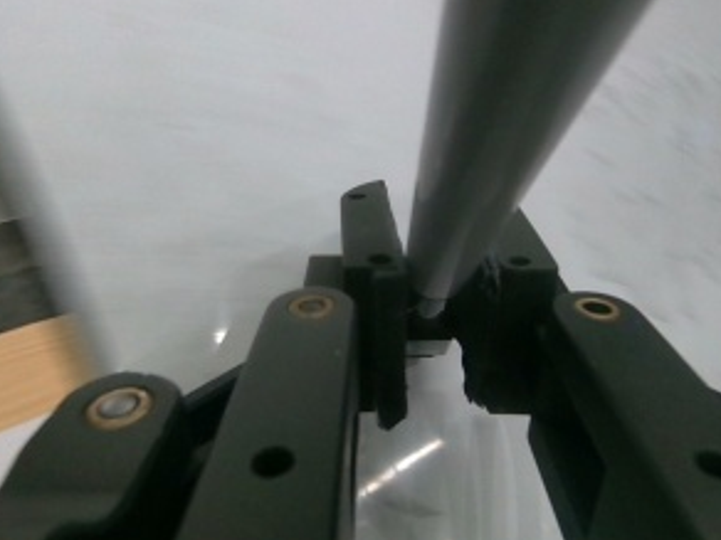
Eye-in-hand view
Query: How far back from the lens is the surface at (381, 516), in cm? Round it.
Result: Approx. 11 centimeters
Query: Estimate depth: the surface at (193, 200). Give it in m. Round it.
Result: Approx. 0.11 meters
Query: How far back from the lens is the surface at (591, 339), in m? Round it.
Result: Approx. 0.07 meters
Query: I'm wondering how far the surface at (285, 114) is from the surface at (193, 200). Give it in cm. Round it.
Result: Approx. 3 centimeters
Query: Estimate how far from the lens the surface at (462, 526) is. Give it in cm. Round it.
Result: Approx. 11 centimeters
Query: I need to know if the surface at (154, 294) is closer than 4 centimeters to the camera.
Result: Nope
